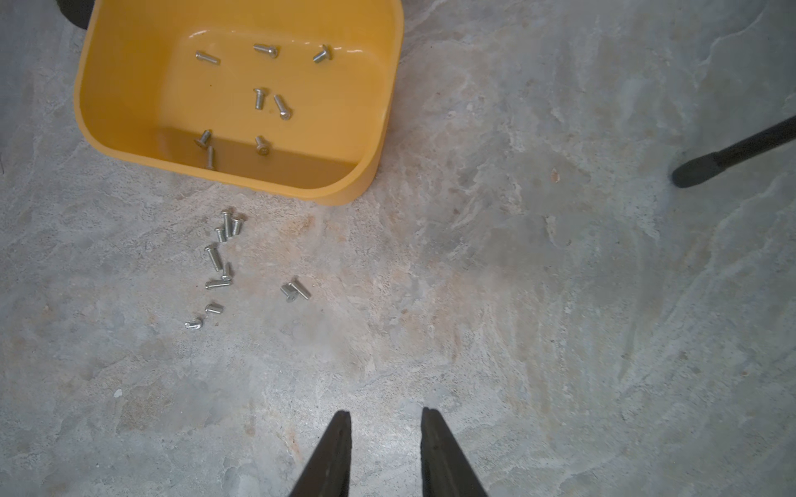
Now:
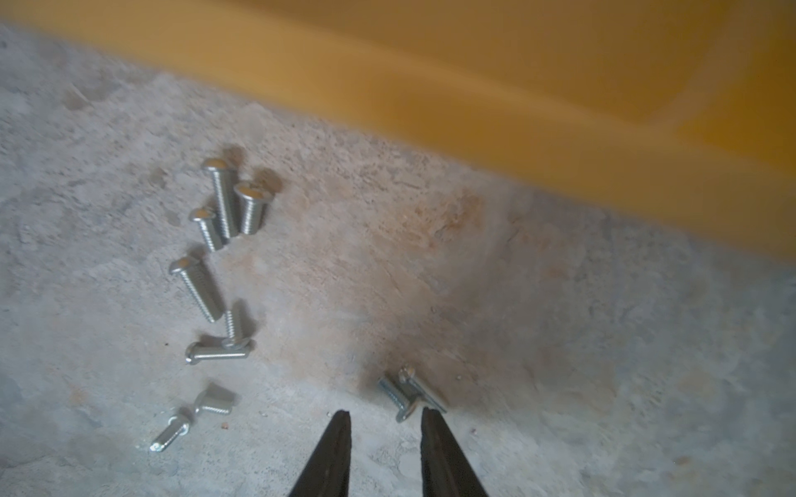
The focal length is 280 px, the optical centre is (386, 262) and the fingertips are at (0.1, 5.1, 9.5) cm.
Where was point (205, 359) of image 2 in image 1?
[213, 287]
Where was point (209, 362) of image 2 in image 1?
[213, 292]
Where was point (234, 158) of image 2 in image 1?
[232, 210]
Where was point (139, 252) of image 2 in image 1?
[192, 248]
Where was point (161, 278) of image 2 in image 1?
[199, 257]
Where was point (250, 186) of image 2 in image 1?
[236, 218]
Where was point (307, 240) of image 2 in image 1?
[256, 236]
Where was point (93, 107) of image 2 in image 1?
[185, 198]
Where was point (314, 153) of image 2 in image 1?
[259, 206]
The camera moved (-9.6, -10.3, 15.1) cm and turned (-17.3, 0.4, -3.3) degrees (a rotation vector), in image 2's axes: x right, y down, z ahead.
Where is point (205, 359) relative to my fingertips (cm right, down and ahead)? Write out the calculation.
Same point in image 1: (213, 287)
Lens distortion: small
With the camera's turn undone = (213, 287) rotated by (17.3, -0.4, 3.3) degrees = (207, 191)
Shift in y = 191 - 359 = -168 px
Pixels from centre = 191 - 262 = -71 px
Depth = (focal length × move down - pixels from centre × move ahead) / shift = (280 × (-10.3) - (-71) × 15.1) / (-168) = (-2884 - (-1072.1)) / (-168) = -1811.9 / (-168) = 10.8 cm
Right of the camera ≈ -7.0 cm
Down from the camera ≈ 3.5 cm
Offset = (right, down, depth) - fingertips = (-7.0, 3.5, 10.8) - (0.1, 5.1, 9.5) = (-7.1, -1.6, 1.3) cm
Between the fingers? no
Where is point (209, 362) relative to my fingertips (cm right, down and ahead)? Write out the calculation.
Same point in image 1: (213, 292)
Lens distortion: small
With the camera's turn undone = (213, 292) rotated by (17.3, -0.4, 3.3) degrees = (208, 196)
Shift in y = 196 - 362 = -166 px
Pixels from centre = 196 - 262 = -66 px
Depth = (focal length × move down - pixels from centre × move ahead) / shift = (280 × (-10.3) - (-66) × 15.1) / (-166) = (-2884 - (-996.6)) / (-166) = -1887.4 / (-166) = 11.4 cm
Right of the camera ≈ -7.3 cm
Down from the camera ≈ 3.7 cm
Offset = (right, down, depth) - fingertips = (-7.3, 3.7, 11.4) - (0.1, 5.1, 9.5) = (-7.4, -1.4, 1.9) cm
Between the fingers? no
